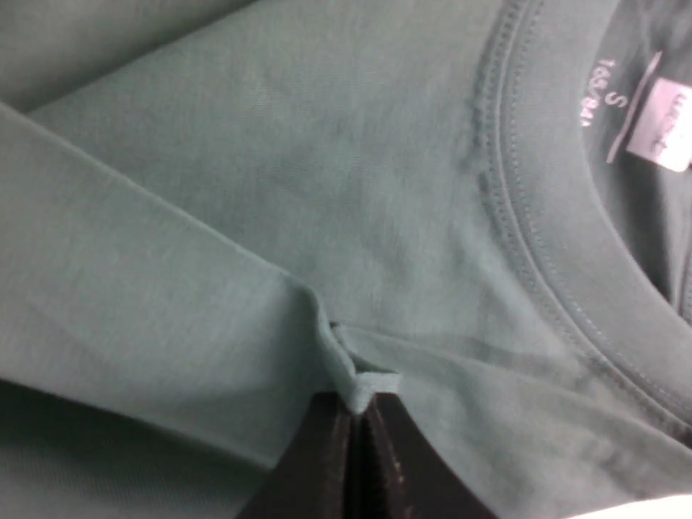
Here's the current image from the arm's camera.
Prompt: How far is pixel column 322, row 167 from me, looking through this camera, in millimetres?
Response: ~156mm

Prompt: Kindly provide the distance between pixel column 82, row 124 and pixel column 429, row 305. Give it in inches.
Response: ~3.6in

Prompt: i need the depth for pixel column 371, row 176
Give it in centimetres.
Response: ~16.0cm

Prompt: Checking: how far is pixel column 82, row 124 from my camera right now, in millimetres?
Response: ~140mm

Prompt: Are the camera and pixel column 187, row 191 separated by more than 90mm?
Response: yes

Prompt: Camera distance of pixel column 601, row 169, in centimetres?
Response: ~18.3cm

